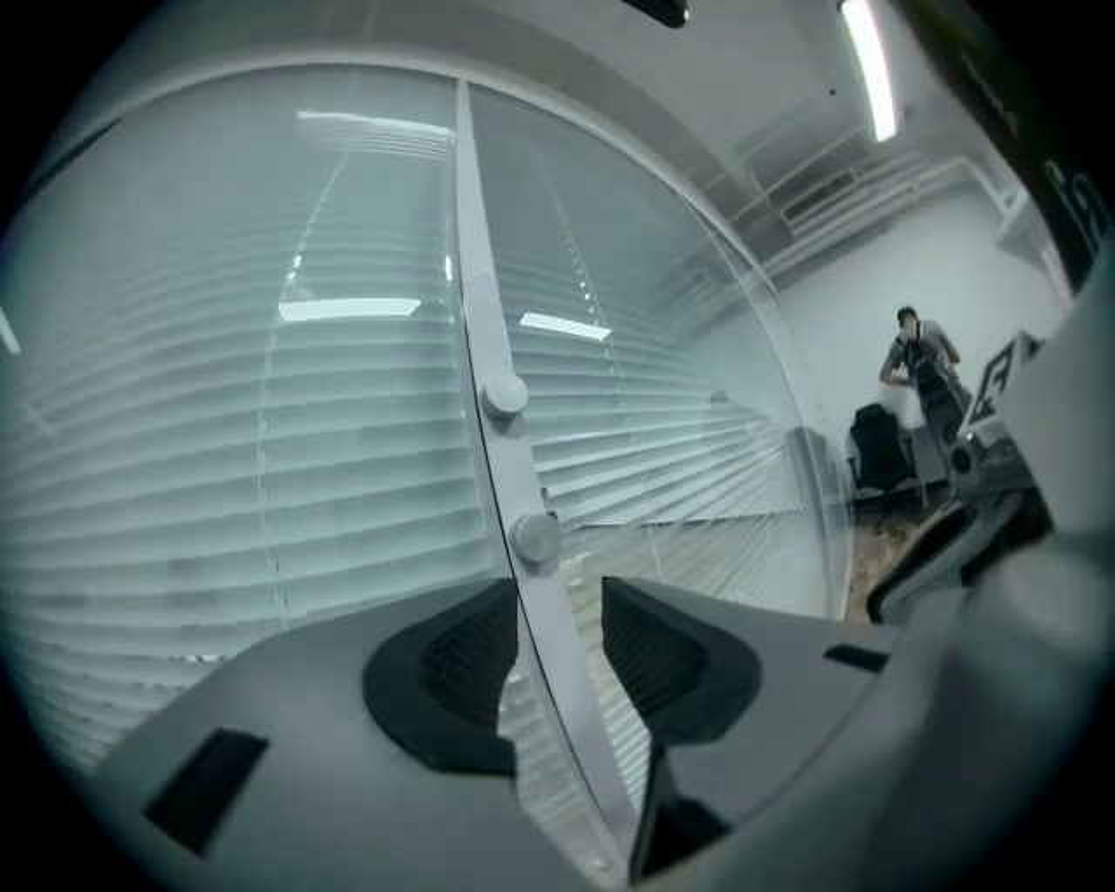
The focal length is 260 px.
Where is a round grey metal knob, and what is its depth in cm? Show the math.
Pixel: (535, 533)
Opposite edges: (511, 539), (560, 539)
Apparent span = 560 - 511 = 49 px
Real span ≈ 3.0 cm
Depth = focal length × real span / apparent span = 260 × 3.0 / 49 = 15.9 cm
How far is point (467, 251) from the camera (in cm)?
19.4
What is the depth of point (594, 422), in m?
0.26
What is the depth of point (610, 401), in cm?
28.4
